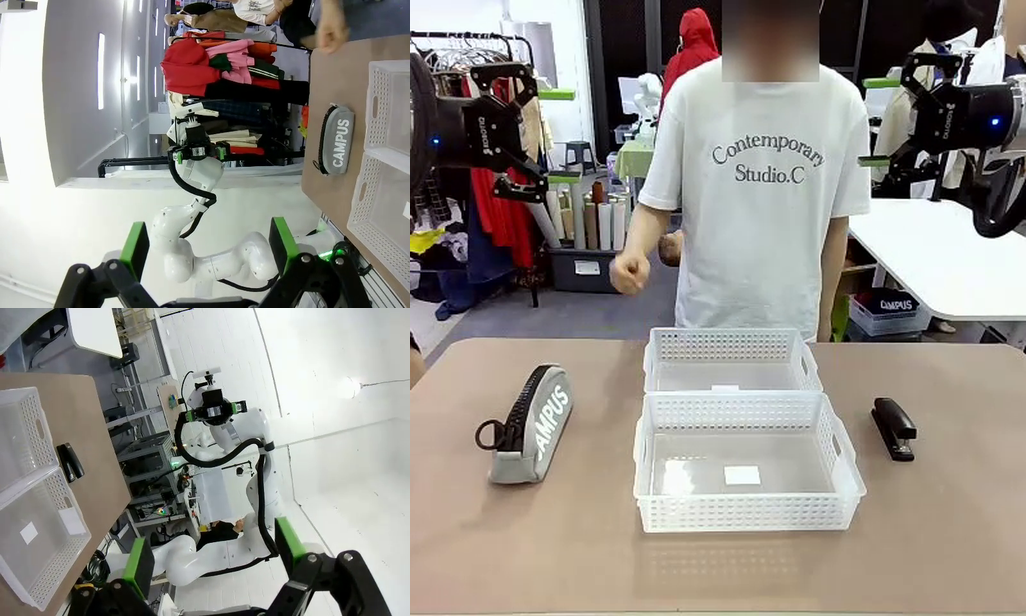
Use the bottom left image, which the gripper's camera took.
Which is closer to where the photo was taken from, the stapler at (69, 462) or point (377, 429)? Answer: stapler at (69, 462)
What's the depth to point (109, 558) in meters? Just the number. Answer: 0.88
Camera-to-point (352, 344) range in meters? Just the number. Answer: 3.39
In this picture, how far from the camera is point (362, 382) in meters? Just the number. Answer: 3.64
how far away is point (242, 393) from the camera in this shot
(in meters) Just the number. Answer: 3.96
